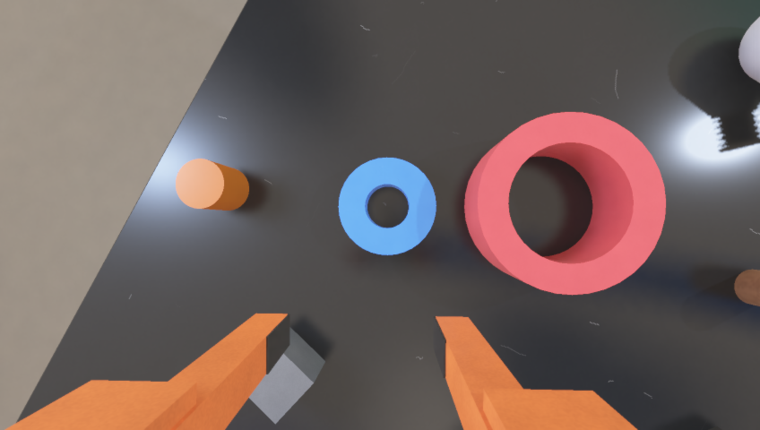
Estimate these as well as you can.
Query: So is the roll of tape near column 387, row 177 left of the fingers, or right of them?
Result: right
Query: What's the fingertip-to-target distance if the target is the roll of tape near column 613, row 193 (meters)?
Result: 0.200 m
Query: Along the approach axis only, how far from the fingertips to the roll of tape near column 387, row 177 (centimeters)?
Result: 11.5 cm
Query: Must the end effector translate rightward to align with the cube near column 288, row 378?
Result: no
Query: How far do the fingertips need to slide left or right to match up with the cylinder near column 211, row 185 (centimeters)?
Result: 10.9 cm to the left
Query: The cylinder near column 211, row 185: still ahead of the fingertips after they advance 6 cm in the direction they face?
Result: yes
